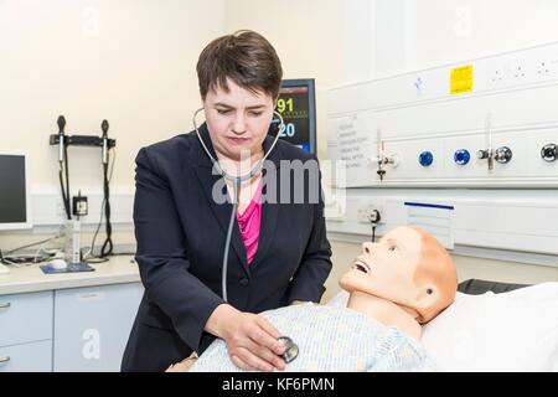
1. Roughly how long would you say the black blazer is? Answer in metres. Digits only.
0.66
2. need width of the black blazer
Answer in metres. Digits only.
0.45
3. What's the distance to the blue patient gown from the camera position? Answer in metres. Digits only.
1.60
